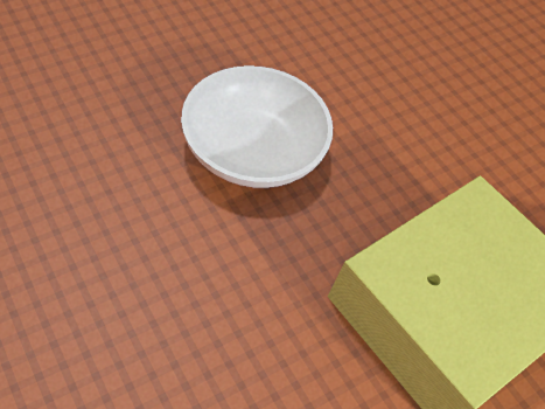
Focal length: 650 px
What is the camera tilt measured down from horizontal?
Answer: 55°
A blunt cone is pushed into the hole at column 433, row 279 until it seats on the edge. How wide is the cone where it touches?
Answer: 7 mm
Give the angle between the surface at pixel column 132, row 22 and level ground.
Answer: 0°
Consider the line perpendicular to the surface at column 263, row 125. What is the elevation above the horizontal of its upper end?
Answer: 90°
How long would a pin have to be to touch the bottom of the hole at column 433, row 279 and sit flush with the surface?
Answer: 7 mm
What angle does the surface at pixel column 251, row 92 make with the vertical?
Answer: 45°
